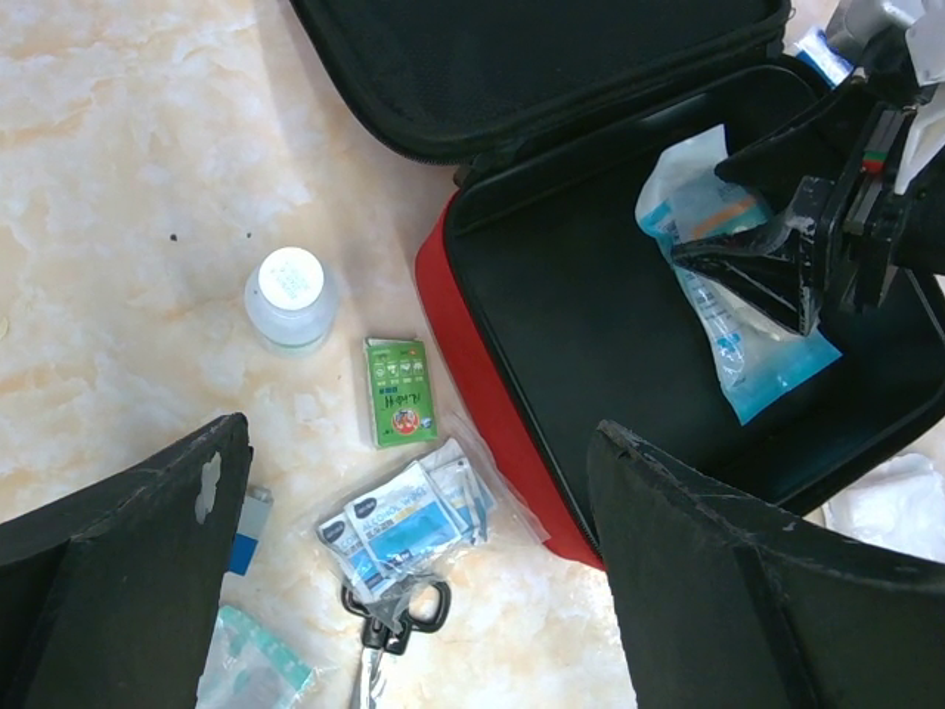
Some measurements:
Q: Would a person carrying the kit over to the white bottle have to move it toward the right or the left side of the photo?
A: left
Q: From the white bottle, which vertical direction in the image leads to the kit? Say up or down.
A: up
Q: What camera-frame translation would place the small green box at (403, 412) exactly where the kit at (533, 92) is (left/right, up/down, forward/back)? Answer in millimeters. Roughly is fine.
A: right by 67mm, up by 167mm, back by 40mm
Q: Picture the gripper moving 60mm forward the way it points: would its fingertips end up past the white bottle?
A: no
